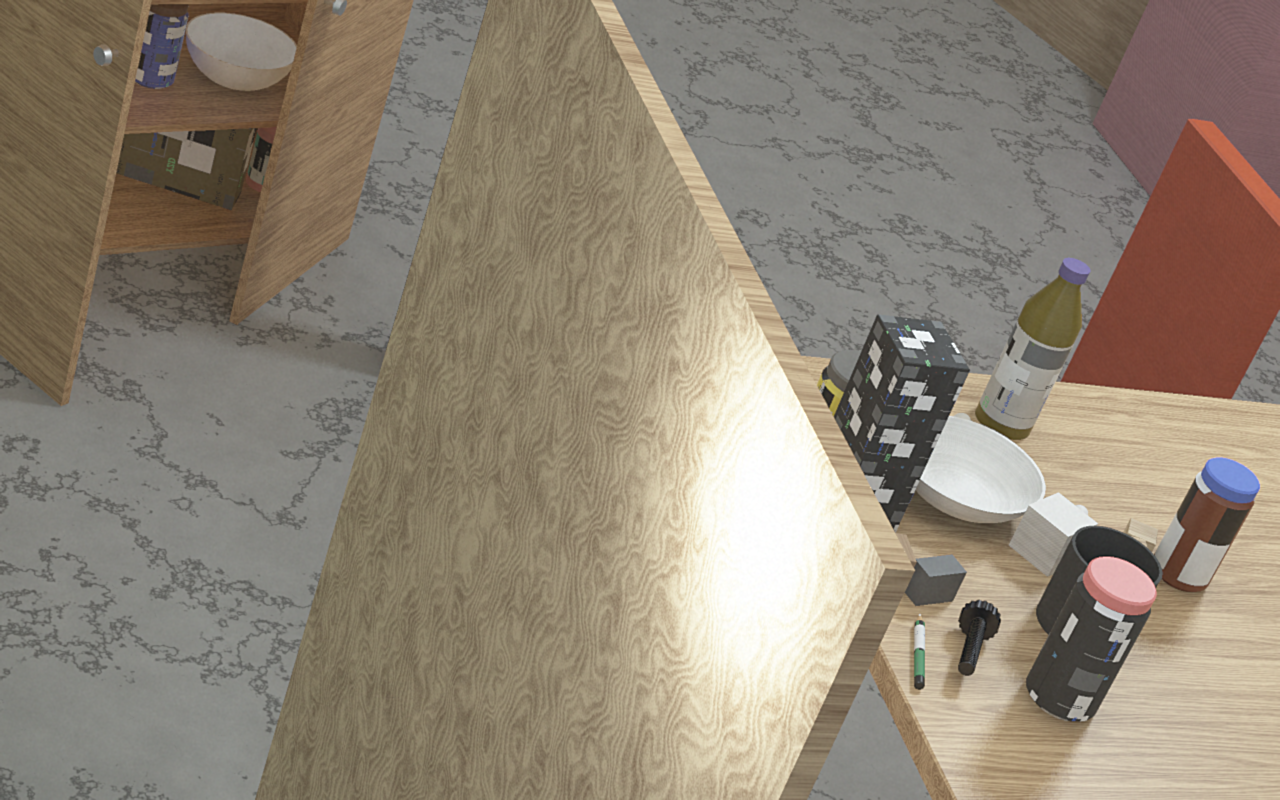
In this image, the depth of the bolt seen at x=976, y=630 is roughly 7.0 ft.
The Euclidean distance from the block seen at x=935, y=580 to the box seen at x=900, y=405 measures 0.5 ft.
From the lens, the box seen at x=900, y=405 is about 7.1 ft away.
The estimated distance from the bowl seen at x=979, y=475 to the bolt seen at x=976, y=630 is 1.0 ft.
Between pixel x=1047, y=680 and pixel x=1179, y=246, the one closer to the camera is pixel x=1047, y=680.
Pixel x=1179, y=246 and pixel x=1279, y=103 sit about 3.6 ft from each other.
The bowl seen at x=979, y=475 appears at a camera distance of 7.9 ft.
